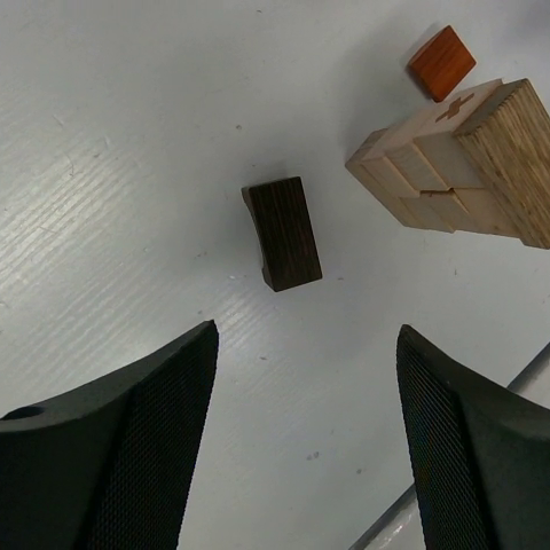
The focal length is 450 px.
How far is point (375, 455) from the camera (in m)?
0.331
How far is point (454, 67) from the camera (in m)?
0.275
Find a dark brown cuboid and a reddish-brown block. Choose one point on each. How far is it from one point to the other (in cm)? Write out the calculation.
Dark brown cuboid: pixel (276, 203), depth: about 24.5 cm
Reddish-brown block: pixel (440, 65), depth: about 27.2 cm
Gap in the image plane: about 13.2 cm
Depth gap = 27.2 - 24.5 = 2.7 cm
Distance = sqrt(gap in the image plane^2 + depth gap^2) = sqrt(13.2^2 + 2.7^2) = 13.5 cm
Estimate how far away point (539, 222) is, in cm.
17.5
